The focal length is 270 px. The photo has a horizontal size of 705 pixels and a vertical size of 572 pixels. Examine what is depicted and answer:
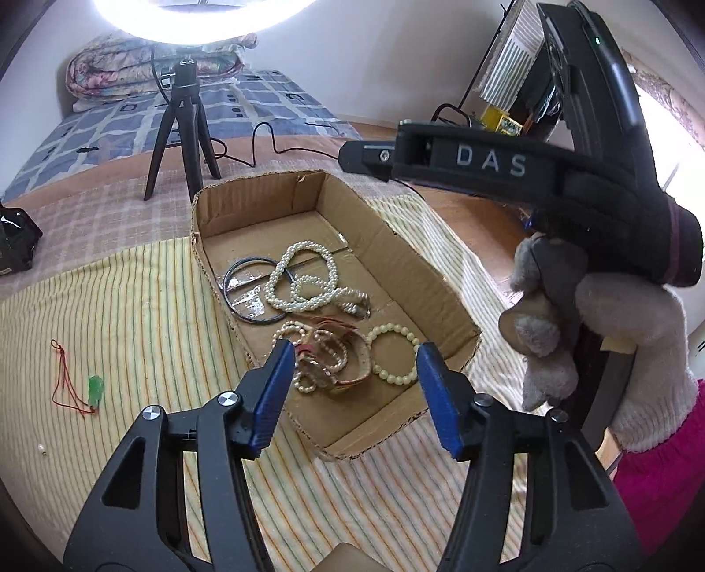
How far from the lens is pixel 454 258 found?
376 millimetres

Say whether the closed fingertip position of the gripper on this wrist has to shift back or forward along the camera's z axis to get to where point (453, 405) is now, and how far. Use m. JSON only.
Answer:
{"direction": "back", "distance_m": 0.060}

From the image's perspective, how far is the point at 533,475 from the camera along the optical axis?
48 mm

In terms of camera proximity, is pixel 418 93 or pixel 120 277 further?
pixel 418 93

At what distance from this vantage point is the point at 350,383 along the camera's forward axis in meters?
0.199

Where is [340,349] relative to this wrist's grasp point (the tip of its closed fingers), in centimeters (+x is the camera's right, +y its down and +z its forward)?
(-1.1, 2.8, 9.9)

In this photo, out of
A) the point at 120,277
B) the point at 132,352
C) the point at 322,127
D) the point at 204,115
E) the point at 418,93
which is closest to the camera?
the point at 132,352

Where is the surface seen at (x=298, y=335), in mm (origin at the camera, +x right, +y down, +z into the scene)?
(-48, 50, 230)

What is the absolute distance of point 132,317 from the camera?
0.187 m

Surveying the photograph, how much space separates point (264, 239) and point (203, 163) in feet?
0.717

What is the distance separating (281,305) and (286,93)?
92.0cm

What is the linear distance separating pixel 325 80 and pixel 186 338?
1.705 meters

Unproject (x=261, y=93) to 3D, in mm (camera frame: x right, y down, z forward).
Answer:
(-323, -642, 748)

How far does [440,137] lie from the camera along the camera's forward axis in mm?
75

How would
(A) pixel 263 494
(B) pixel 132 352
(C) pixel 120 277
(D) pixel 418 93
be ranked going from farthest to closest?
1. (D) pixel 418 93
2. (C) pixel 120 277
3. (B) pixel 132 352
4. (A) pixel 263 494

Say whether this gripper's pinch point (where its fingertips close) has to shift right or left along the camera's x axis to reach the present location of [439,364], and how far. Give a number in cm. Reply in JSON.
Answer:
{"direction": "right", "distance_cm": 3.2}

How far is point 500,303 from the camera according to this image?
35.0 cm

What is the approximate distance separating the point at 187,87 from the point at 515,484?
1.745 ft

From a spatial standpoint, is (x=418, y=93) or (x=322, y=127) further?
(x=418, y=93)

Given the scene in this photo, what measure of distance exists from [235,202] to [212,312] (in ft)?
0.394

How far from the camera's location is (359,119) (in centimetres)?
168.3

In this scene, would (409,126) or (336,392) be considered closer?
(409,126)

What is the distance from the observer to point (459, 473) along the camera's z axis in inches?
7.28

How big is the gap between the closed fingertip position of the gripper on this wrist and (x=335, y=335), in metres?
0.103

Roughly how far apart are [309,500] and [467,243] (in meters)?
1.109

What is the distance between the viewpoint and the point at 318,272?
283mm

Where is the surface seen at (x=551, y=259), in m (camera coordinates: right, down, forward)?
(0.082, -0.007, 0.090)
